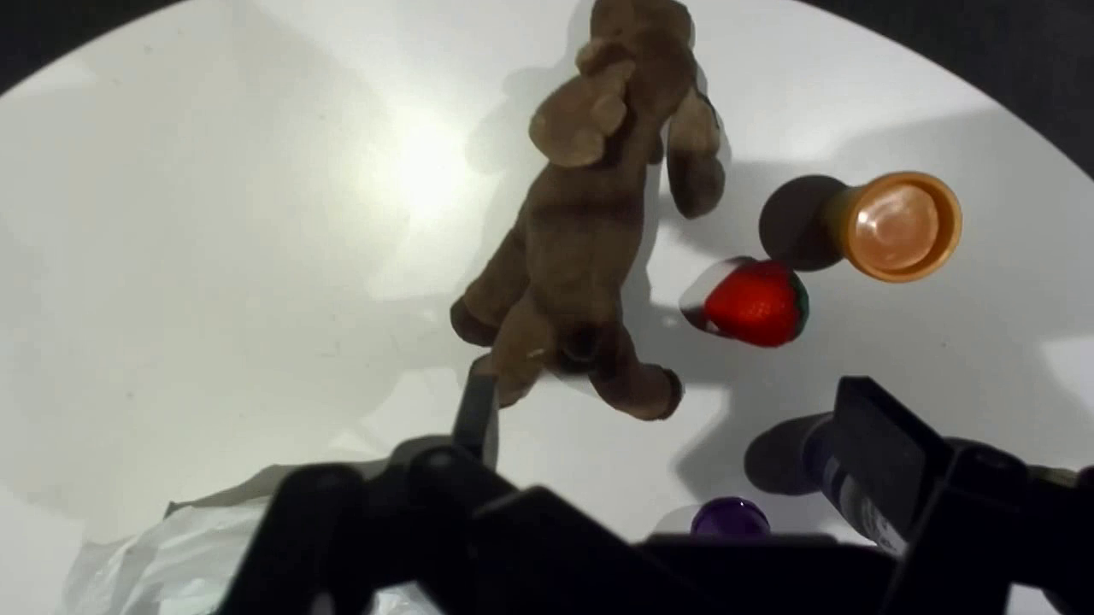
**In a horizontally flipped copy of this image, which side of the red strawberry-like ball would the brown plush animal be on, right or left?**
right

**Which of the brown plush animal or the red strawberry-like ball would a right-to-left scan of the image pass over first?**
the red strawberry-like ball

